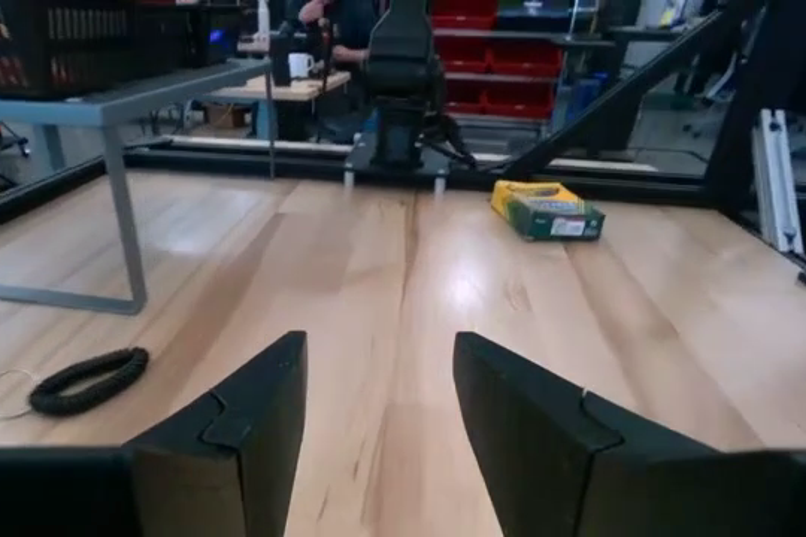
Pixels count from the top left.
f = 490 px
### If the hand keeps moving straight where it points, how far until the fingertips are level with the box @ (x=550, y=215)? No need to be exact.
33 cm

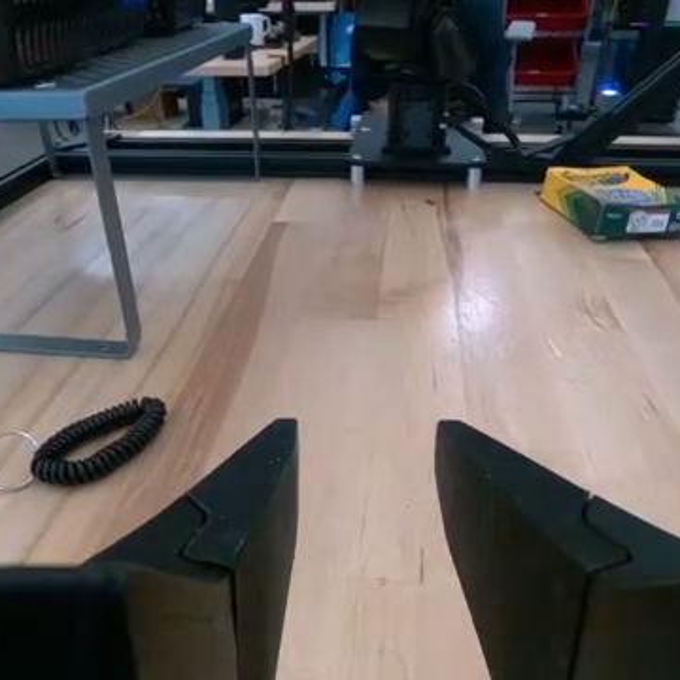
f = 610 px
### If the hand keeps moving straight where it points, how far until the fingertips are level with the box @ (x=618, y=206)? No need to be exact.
35 cm

